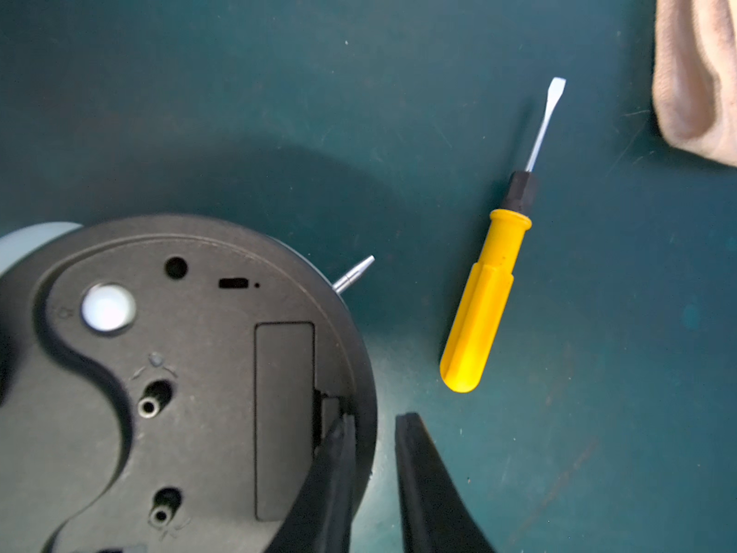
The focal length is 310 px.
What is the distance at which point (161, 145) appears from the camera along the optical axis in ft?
0.439

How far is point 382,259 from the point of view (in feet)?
0.497

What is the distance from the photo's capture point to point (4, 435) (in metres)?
0.081

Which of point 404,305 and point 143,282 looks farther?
point 404,305

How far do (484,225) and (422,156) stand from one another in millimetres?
45

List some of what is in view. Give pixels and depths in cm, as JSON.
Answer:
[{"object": "yellow-handled screwdriver", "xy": [484, 311], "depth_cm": 14.4}, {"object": "rectangular cover", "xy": [283, 421], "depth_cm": 9.5}]

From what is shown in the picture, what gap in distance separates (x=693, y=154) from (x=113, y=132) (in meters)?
0.299

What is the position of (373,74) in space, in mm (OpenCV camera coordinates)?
(3, -91, 145)

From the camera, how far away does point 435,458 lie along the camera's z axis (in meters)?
0.082

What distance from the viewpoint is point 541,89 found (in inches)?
6.23

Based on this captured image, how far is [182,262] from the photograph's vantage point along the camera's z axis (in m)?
0.092

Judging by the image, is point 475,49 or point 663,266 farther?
point 663,266

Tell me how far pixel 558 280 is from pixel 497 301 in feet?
0.156

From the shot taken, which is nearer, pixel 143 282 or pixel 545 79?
pixel 143 282

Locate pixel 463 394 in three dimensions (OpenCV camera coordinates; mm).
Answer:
(49, 56, 162)

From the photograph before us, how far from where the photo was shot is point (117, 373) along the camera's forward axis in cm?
8.8

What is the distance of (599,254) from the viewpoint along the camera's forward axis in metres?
0.169

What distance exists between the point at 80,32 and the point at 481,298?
0.204 meters
